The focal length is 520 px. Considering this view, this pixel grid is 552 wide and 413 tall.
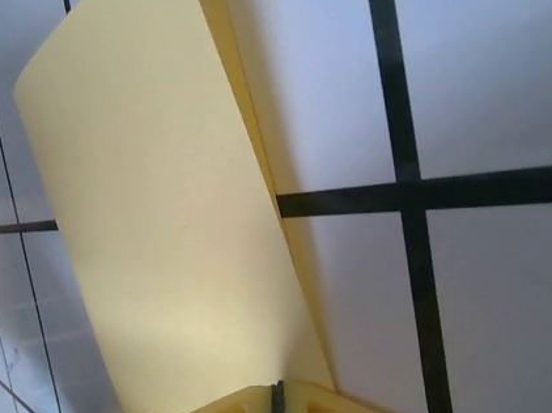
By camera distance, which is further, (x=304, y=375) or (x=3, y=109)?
(x=3, y=109)

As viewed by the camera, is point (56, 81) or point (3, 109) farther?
point (3, 109)

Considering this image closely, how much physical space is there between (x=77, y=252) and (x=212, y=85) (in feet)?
0.286

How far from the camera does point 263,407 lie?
0.259 feet

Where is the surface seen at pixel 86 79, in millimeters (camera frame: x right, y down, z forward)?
(-45, -31, 124)

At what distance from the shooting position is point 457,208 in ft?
0.210

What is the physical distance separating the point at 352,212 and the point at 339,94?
17 millimetres

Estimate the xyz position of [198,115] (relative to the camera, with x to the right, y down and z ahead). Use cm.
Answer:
(-1.5, -1.7, 9.7)

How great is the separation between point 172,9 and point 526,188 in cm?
6.9

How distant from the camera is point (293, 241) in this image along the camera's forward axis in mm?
88

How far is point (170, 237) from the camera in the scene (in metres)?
0.114

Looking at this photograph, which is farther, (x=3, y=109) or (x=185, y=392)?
(x=3, y=109)

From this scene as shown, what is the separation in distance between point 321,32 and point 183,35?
0.031 metres

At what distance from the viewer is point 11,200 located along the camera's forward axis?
8.73 inches

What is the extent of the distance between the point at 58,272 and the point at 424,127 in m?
0.165

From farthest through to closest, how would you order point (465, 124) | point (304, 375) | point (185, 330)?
point (185, 330) > point (304, 375) > point (465, 124)

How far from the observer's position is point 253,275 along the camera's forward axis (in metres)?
0.096

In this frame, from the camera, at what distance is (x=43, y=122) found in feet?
0.487

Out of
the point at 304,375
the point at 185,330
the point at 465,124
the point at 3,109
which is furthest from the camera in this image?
the point at 3,109

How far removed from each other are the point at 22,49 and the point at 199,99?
11.2cm

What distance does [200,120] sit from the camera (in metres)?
0.097

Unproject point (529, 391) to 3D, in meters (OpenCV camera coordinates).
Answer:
(0.030, 0.022, 0.061)

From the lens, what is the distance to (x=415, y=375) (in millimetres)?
73
